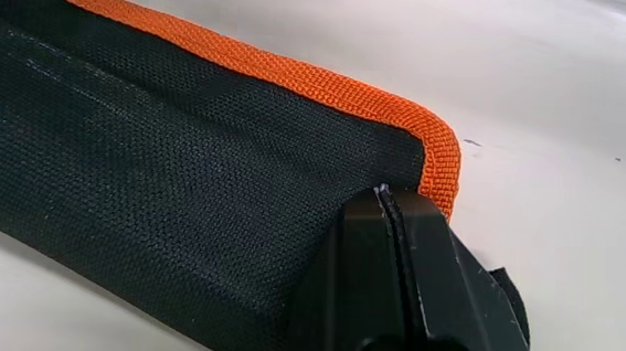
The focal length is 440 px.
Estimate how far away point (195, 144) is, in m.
0.10
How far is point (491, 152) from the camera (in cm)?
13.1
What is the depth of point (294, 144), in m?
0.10
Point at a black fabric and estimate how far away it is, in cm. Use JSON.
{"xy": [172, 176], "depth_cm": 9.2}
